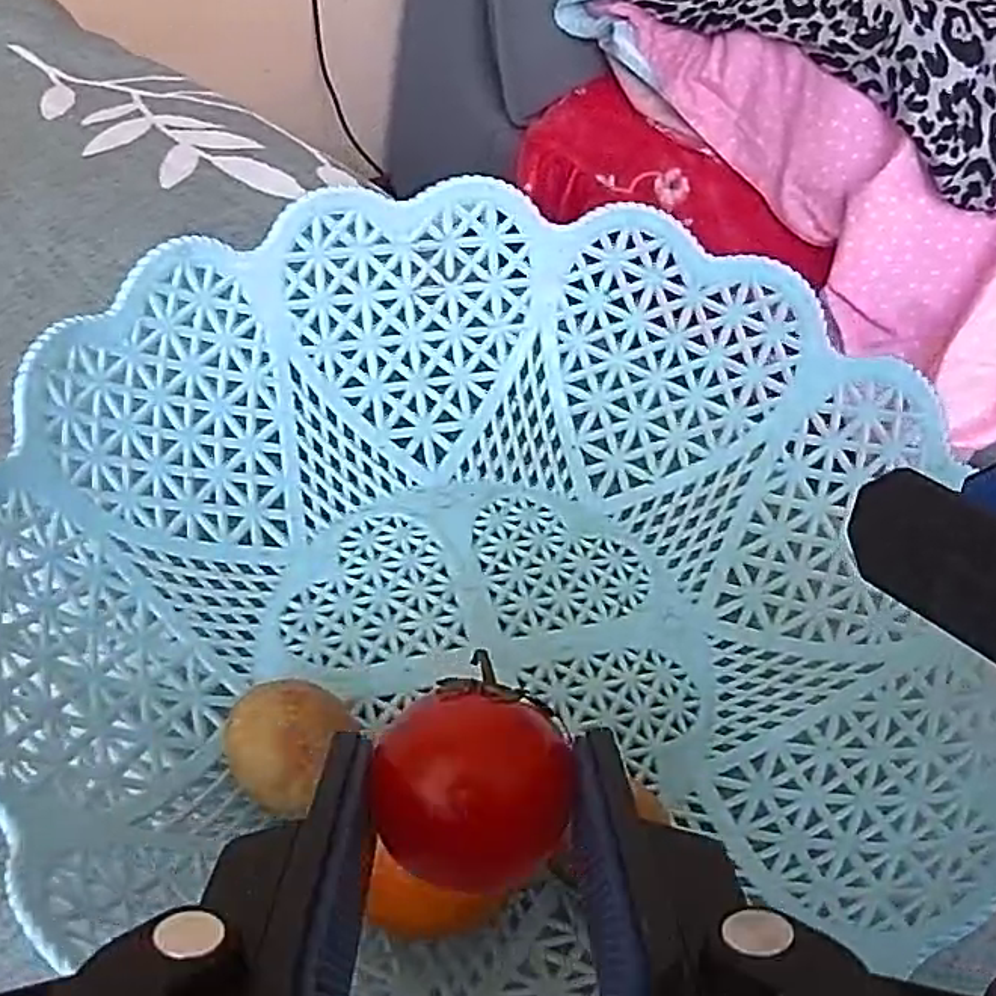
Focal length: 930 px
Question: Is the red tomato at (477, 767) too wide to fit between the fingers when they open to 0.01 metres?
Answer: Yes.

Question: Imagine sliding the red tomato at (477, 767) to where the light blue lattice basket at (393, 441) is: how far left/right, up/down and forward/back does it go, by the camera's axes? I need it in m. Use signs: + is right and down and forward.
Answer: -0.021, -0.051, 0.128

